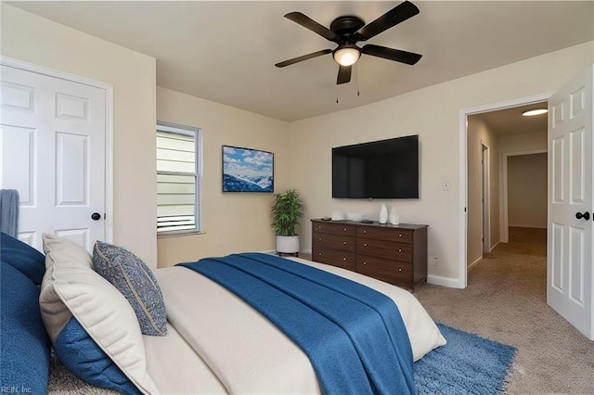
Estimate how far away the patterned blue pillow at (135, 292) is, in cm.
113.5
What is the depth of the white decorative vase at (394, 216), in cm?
358.8
